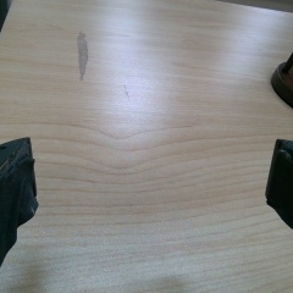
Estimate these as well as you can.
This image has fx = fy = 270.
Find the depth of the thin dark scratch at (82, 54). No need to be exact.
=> 24 centimetres
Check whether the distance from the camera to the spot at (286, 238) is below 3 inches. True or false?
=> false
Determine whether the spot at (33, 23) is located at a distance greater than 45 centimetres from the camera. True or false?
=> false
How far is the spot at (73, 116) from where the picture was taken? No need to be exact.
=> 18 centimetres
